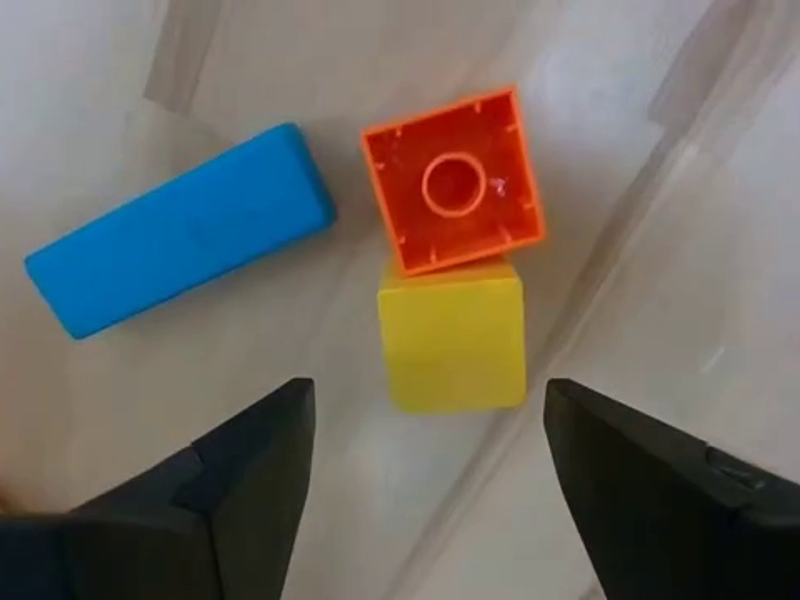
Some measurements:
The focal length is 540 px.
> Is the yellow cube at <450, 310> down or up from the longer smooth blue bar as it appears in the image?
down
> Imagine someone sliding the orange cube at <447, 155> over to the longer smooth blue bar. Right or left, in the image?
left
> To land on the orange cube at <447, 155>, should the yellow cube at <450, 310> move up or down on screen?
up
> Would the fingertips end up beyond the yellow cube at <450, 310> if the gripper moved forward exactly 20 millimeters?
yes
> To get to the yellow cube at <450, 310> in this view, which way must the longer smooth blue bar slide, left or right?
right
